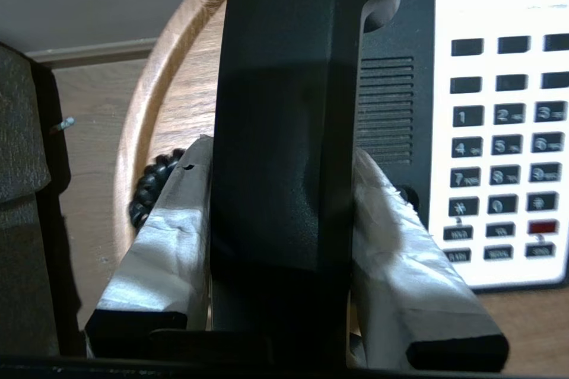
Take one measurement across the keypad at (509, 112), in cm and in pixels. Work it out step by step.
Actual size ≈ 1.4 cm
Endpoints: (494, 114), (524, 112)
Apparent size = √((524 − 494)² + (114 − 112)²) = 30 px
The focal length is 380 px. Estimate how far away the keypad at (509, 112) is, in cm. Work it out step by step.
Depth = focal length × actual size ÷ apparent size = 380 × 1.4 ÷ 30 = 17.7 cm
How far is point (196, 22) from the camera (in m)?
0.220
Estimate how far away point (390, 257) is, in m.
0.088
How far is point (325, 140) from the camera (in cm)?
10.1
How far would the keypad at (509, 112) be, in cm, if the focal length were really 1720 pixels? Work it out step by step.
Depth = focal length × actual size ÷ apparent size = 1720 × 1.4 ÷ 30 = 80.3 cm
